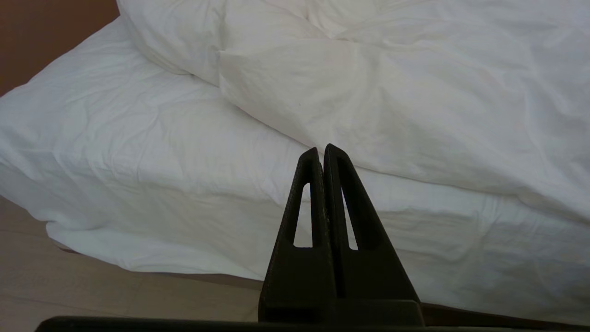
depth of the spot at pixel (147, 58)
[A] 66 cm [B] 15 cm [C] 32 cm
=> A
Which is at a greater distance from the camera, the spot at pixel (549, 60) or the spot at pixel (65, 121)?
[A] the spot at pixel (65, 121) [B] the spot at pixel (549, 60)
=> A
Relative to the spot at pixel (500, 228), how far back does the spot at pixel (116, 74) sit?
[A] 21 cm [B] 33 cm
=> A
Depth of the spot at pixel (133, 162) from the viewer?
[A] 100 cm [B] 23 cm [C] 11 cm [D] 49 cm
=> D
